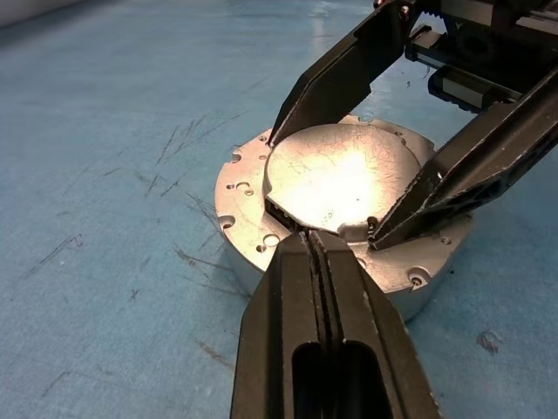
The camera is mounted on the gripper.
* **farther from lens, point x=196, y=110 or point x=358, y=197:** point x=196, y=110
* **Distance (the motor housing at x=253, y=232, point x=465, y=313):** 8.3 centimetres
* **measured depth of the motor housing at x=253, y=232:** 11.9 centimetres
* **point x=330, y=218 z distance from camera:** 11.2 centimetres
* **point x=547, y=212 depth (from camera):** 15.7 centimetres
